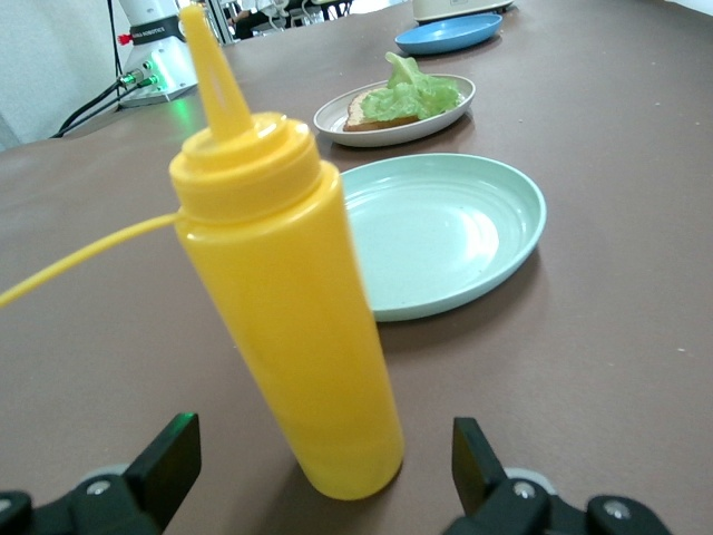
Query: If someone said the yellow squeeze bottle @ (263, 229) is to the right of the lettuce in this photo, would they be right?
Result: No
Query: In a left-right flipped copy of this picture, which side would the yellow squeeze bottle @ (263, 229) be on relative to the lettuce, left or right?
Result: Right
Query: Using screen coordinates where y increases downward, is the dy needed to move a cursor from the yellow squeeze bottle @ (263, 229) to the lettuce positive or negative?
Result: Negative
